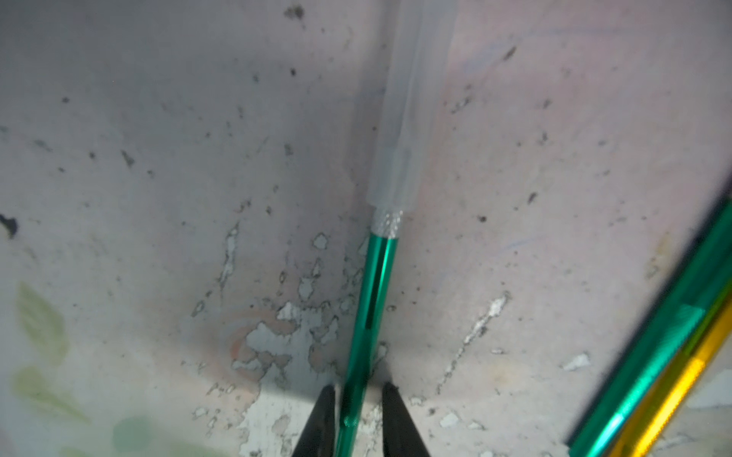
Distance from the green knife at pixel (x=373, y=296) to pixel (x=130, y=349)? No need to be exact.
about 9 centimeters

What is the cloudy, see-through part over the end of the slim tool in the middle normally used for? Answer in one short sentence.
It is normally used to cover and protect the tip of the tool.

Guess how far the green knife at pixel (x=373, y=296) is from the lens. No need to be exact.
about 8 centimeters

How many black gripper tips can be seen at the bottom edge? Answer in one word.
Two

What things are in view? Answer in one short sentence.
There is a slim green tool with a clear cap, shiny green and gold rods, black gripper tips and a worn pale surface.

